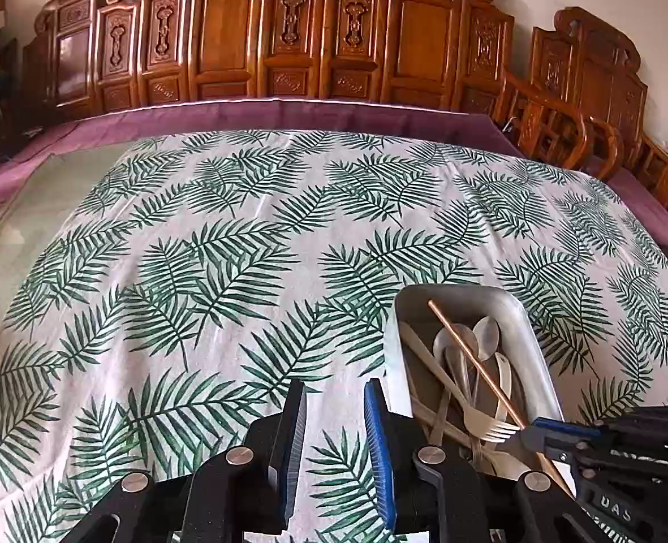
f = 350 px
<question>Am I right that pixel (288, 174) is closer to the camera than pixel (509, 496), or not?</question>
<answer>no</answer>
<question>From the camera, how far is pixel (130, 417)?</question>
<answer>22.9 cm</answer>
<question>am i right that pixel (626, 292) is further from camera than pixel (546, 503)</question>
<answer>yes</answer>
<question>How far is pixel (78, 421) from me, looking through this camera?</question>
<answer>21.8 cm</answer>
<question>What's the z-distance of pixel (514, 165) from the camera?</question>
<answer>62.4 cm</answer>
